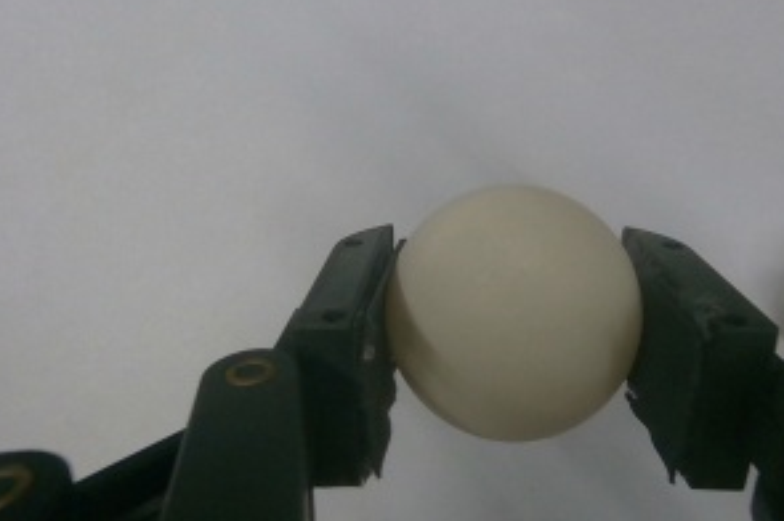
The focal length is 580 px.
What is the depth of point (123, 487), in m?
0.06
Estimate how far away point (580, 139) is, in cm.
22.0
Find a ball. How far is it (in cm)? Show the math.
Pixel: (514, 291)
Edge pixels: (514, 187), (514, 439)
Size in the image = 439 - 187 = 252 px
Real size ~ 3.8 cm
Depth = focal length * real size / size in the image = 580 * 3.8 / 252 = 8.7 cm
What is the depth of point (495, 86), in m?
0.23
